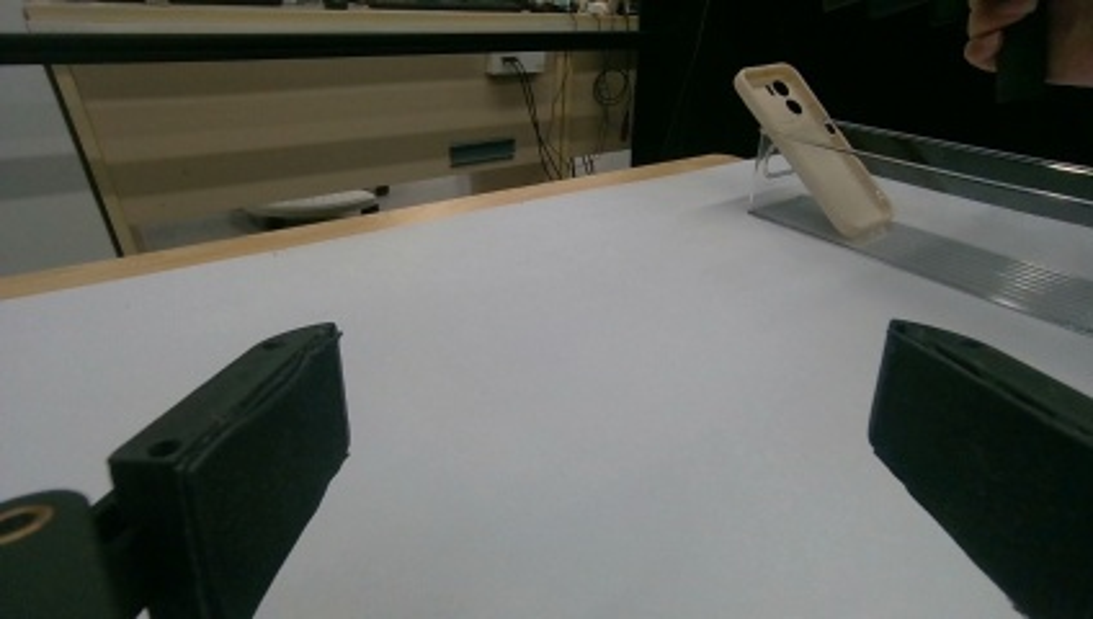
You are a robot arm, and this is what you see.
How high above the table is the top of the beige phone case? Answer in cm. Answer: 11.3
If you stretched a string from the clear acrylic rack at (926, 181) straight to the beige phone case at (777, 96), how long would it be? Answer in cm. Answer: 16.2
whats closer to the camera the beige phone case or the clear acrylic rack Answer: clear acrylic rack
